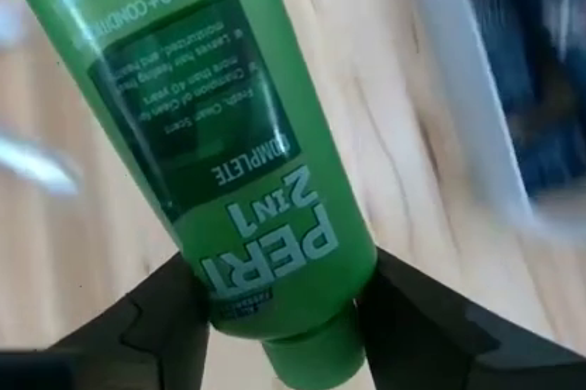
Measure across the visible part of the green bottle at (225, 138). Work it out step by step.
Real size: about 3.4 cm
Edges: (141, 187), (313, 88)
Apparent size = sqrt((313 - 141)^2 + (187 - 88)^2) = 198 px
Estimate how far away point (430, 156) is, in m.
0.23
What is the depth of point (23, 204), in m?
0.26
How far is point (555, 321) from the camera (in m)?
0.21
